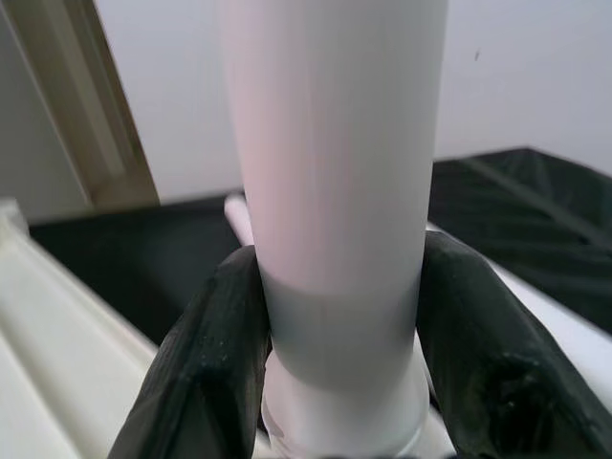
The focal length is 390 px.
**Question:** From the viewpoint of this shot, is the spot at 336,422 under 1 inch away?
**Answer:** Nope

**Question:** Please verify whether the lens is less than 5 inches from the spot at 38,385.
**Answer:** Nope

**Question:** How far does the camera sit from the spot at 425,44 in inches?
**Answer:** 2

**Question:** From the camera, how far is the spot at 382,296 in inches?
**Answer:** 3

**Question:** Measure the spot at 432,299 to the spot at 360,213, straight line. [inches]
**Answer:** 1

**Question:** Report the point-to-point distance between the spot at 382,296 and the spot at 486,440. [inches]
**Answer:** 1

